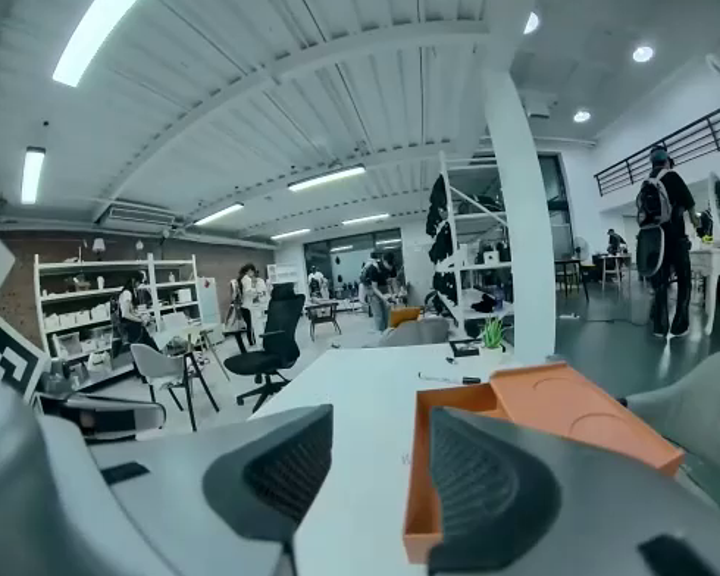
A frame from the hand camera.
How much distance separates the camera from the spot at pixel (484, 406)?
about 0.31 m
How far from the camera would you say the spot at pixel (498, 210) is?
about 1.76 m
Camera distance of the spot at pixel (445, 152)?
about 2.95 m
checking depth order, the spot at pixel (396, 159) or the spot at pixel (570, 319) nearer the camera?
the spot at pixel (570, 319)
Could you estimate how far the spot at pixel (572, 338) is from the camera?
about 1.47 m
